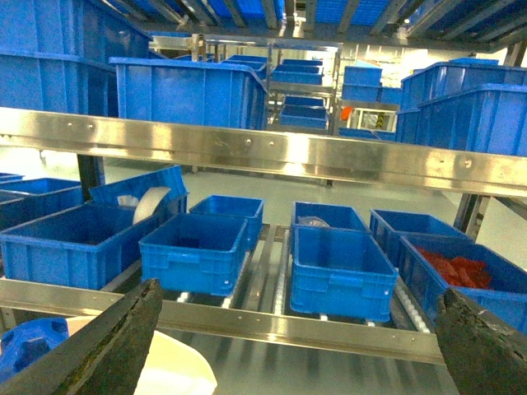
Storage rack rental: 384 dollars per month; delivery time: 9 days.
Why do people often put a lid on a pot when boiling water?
A lid traps heat, so the water boils faster and uses less energy.
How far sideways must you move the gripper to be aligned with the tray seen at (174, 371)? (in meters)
left 0.105 m
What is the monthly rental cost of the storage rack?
384 dollars
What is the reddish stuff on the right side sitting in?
A blue bin
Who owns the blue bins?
The photo can't show that
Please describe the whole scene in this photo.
Many blue bins are arranged on metal shelving, with a row of them low down and more stacked higher up. Long shiny metal rails run across the front of the shelves. Dark gripper parts show at the lower left and right edges, and there is a pale, rounded object near the bottom left.
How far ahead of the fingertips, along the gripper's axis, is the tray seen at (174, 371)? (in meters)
0.117 m
